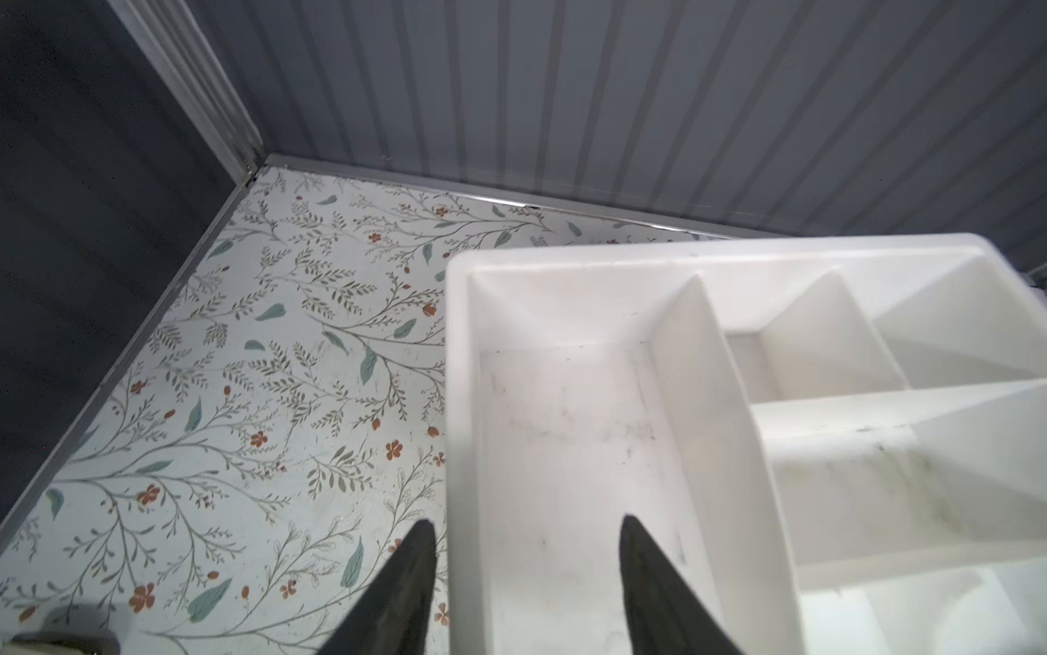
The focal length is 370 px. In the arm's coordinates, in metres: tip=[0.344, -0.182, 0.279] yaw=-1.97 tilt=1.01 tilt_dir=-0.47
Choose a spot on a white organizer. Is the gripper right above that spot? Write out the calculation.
White organizer: at (728, 412)
Going straight down, the gripper lands at: (493, 552)
Offset right in the image ≈ 0.076 m
Offset up in the image ≈ 0.036 m
Image right, in the arm's axes = (cos(yaw), sin(yaw)) = (cos(-1.97), sin(-1.97)) = (-0.389, -0.921)
Image up, in the arm's axes = (-sin(yaw), cos(yaw)) = (0.921, -0.389)
Move = offset right * image right + offset up * image up = 0.076 * (-0.389, -0.921) + 0.036 * (0.921, -0.389) = (0.004, -0.084) m
New position = tip + move = (0.344, -0.182) + (0.004, -0.084) = (0.348, -0.266) m
Length of the move = sqrt(0.004^2 + (-0.084)^2) = 0.084 m
Lined up (within 0.02 m)? 0.084 >= 0.02, so no
